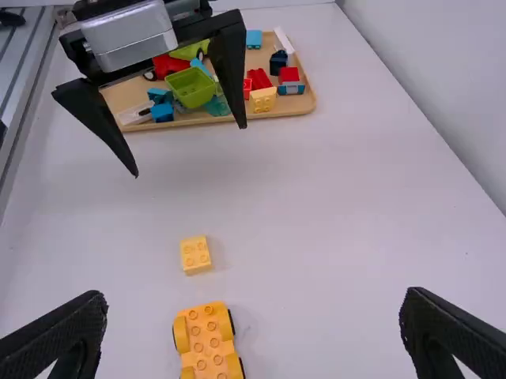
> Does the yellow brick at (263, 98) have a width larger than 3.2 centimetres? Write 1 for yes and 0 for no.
1
